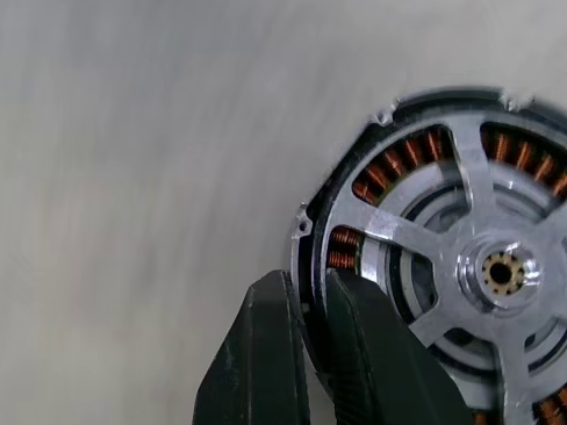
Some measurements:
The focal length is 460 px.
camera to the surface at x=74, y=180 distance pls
12 cm
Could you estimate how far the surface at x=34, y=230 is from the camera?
11 cm
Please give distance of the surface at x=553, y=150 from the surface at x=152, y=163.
10 cm
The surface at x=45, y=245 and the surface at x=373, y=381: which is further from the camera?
The surface at x=45, y=245
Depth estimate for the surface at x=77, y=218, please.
11 cm
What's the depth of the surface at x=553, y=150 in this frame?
11 cm
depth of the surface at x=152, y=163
12 cm
